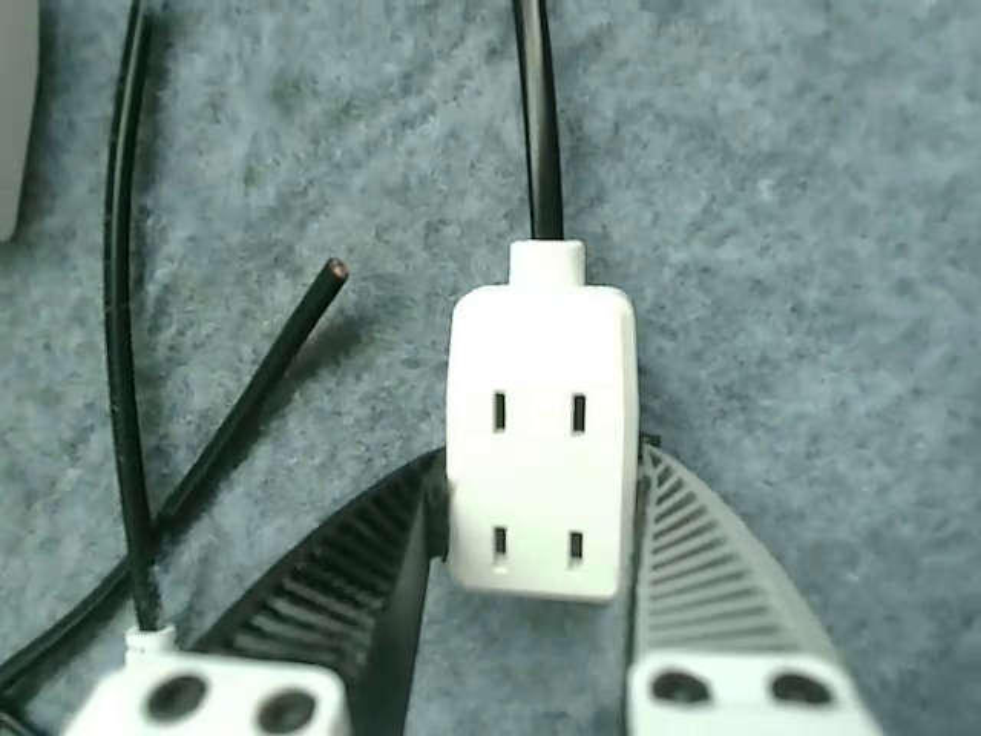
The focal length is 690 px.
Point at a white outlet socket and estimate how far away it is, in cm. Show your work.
Location: (540, 385)
Edge pixels: (542, 241), (542, 595)
Size in pixels = 595 - 241 = 354 px
True size ≈ 5.4 cm
Depth = focal length · true size / size in pixels = 690 · 5.4 / 354 = 10.5 cm
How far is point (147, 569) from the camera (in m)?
0.133
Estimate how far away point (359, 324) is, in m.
0.126
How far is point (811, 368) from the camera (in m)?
0.115
